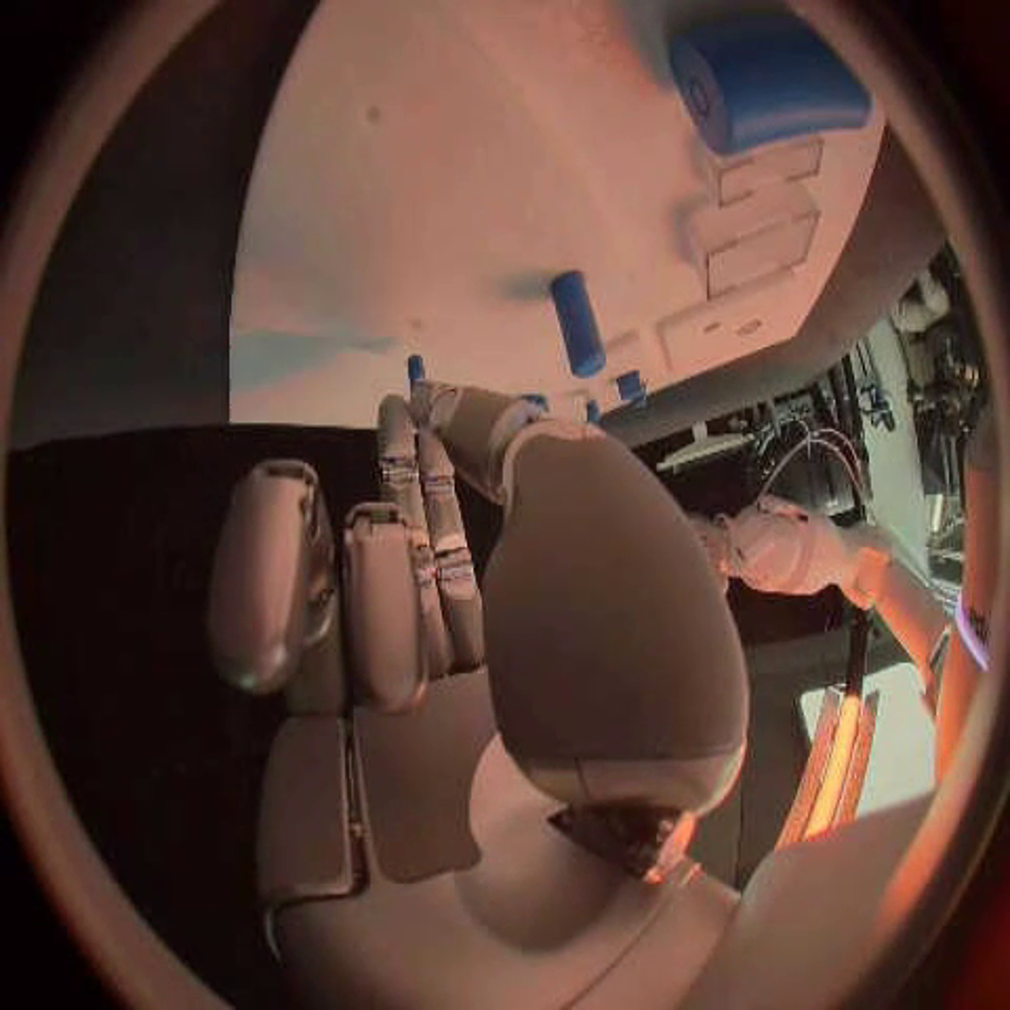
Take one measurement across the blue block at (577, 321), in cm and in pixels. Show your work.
Physical size ≈ 4.2 cm
Opposite edges: (565, 275), (591, 374)
Size in pixels = √((591 - 565)² + (374 - 275)²) = 102 px
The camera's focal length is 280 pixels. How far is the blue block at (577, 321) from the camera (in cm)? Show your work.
Distance from the camera = focal length · physical size / size in pixels = 280 · 4.2 / 102 = 11.5 cm
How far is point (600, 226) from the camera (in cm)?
9.7
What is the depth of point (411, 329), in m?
0.135
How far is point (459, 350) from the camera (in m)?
0.165
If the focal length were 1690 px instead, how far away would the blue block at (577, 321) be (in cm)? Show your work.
Distance from the camera = focal length · physical size / size in pixels = 1690 · 4.2 / 102 = 69.6 cm
